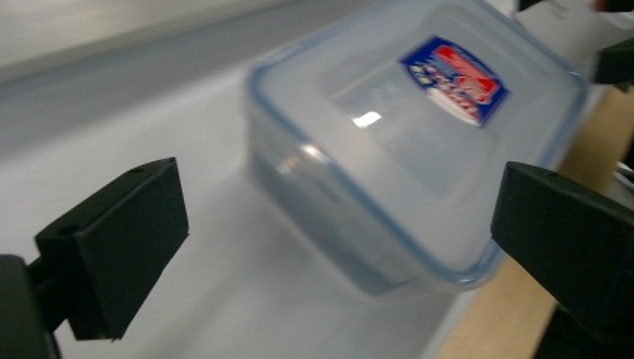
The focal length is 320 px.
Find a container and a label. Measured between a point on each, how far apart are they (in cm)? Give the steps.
Container: pixel (420, 94), depth: about 14.9 cm
Label: pixel (461, 84), depth: about 16.0 cm
Difference across the image: about 2.5 cm
Depth difference = 16.0 - 14.9 = 1.1 cm
Distance = sqrt(difference across the image^2 + depth difference^2) = sqrt(2.5^2 + 1.1^2) = 2.7 cm
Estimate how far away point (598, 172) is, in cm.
28.8
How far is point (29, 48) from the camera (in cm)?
17.0
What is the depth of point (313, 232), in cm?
17.8
